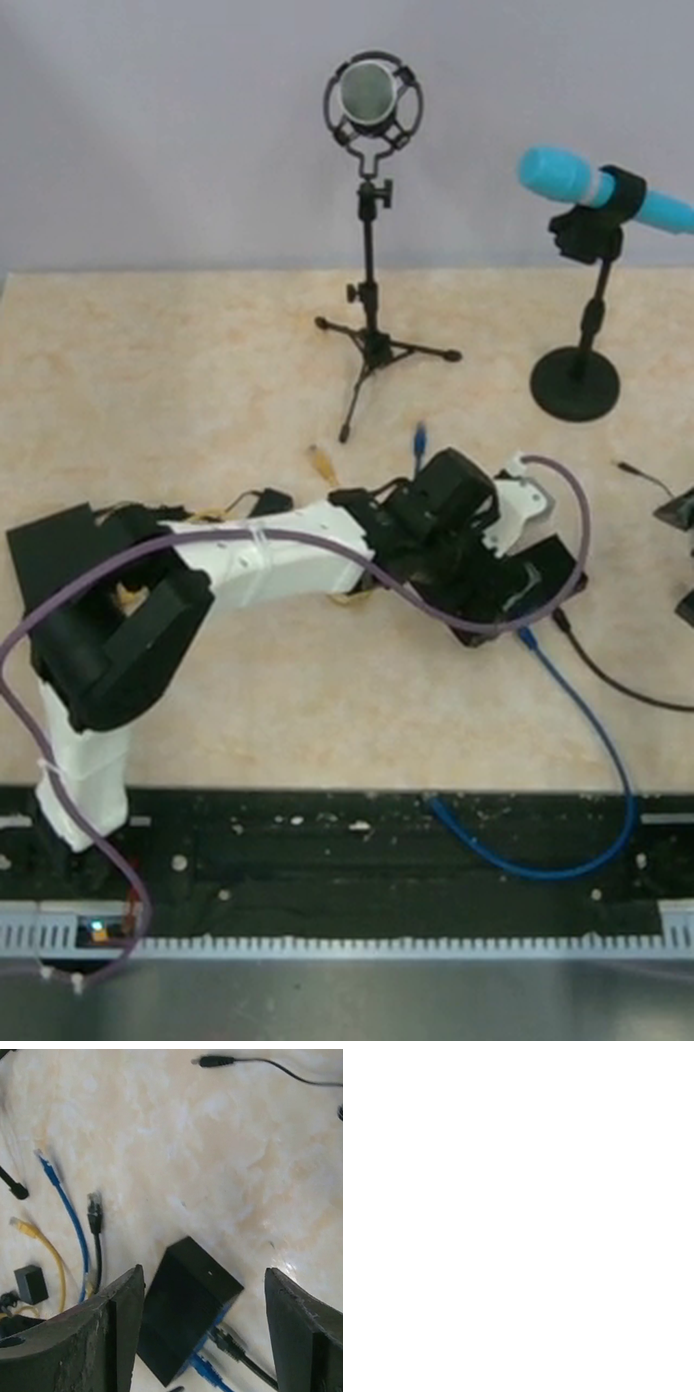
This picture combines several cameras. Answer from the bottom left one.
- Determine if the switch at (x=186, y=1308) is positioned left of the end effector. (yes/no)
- Yes
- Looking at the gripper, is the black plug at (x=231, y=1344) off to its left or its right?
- I'd say right.
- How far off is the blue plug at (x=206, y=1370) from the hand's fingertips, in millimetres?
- The blue plug at (x=206, y=1370) is 192 mm away.
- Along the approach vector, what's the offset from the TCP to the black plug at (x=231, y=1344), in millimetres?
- About 28 mm, forward only.
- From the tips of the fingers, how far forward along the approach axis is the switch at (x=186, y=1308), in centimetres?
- Approx. 5.2 cm.
